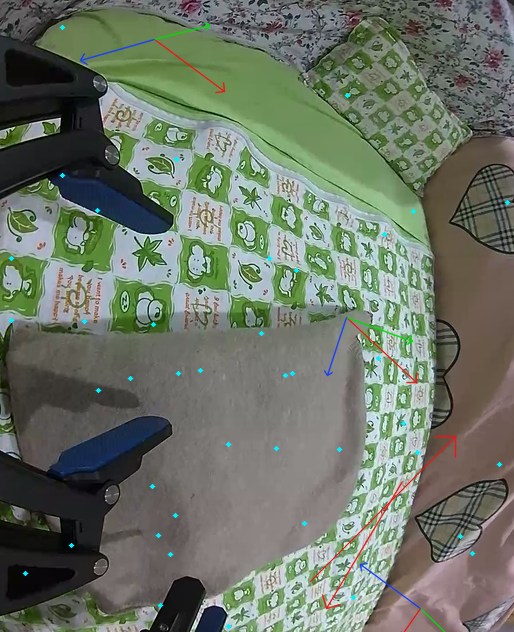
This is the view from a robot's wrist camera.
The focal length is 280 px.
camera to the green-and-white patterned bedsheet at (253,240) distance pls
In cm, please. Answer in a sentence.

I'd say 25.7cm.

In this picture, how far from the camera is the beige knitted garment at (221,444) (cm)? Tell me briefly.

Close to 15.5cm.

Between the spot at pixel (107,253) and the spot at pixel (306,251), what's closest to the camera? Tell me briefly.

The spot at pixel (107,253).

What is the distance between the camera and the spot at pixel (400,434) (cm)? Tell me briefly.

38.2cm or so.

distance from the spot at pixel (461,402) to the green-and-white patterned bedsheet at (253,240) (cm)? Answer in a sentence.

The distance is about 45.1cm.

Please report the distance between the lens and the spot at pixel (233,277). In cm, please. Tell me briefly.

Close to 23.9cm.

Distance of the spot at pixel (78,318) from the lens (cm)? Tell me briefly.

About 15.6cm.

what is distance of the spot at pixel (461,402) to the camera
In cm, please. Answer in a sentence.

It's 38.5cm away.

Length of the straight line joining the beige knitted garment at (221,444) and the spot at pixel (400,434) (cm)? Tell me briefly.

About 36.0cm, straight-line.

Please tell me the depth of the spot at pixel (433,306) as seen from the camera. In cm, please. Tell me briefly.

Around 45.2cm.

